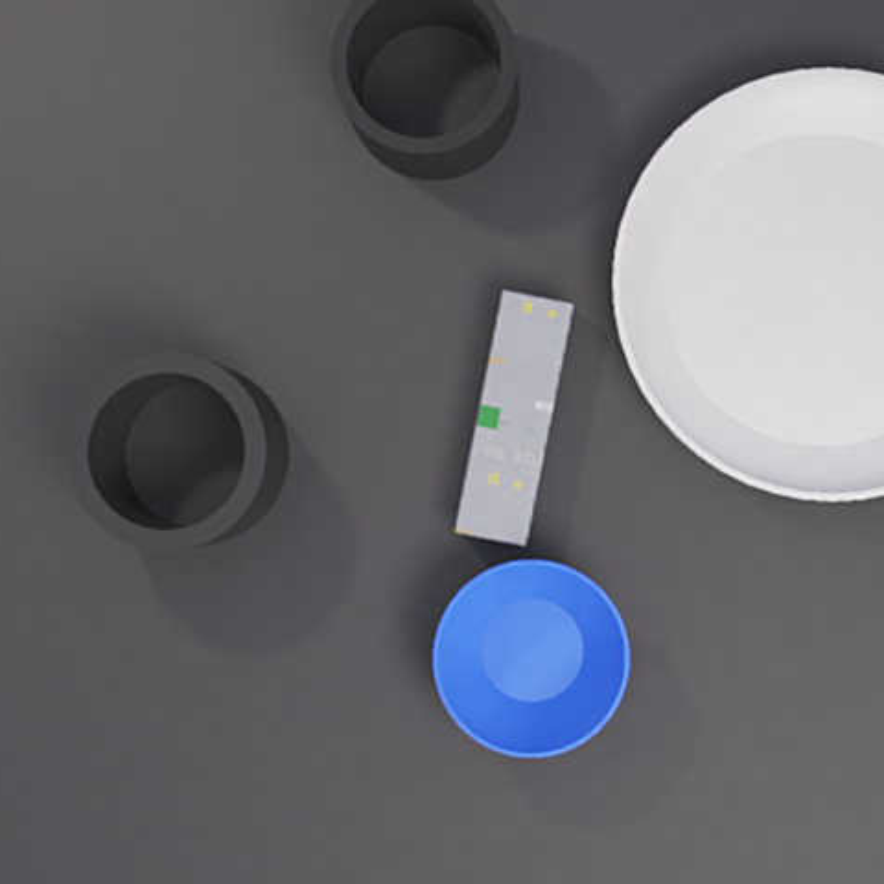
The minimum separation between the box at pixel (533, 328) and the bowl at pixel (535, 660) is 0.5 inches.
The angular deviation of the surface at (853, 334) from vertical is 90 degrees.
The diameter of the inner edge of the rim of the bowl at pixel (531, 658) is 3.7 inches.
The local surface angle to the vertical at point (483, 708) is 37 degrees.
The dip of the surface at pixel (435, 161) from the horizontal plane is 89 degrees.
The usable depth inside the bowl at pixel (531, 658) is 1.1 inches.
